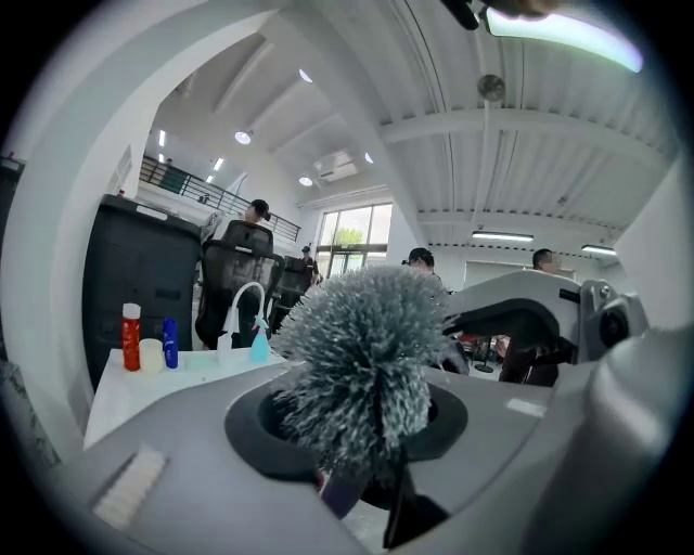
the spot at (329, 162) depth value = 4.6 m
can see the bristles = YES
